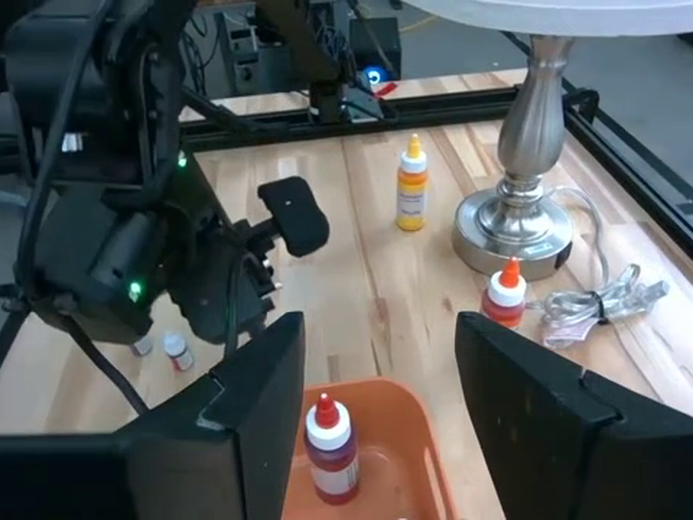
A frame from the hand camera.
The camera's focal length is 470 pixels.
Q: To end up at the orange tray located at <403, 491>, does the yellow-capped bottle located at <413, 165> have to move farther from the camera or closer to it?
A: Closer.
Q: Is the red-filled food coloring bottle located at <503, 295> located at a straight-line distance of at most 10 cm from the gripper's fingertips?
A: No.
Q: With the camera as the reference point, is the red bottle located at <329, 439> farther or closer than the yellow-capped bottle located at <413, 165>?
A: Closer.
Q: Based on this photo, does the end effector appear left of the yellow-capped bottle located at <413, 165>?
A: Yes.
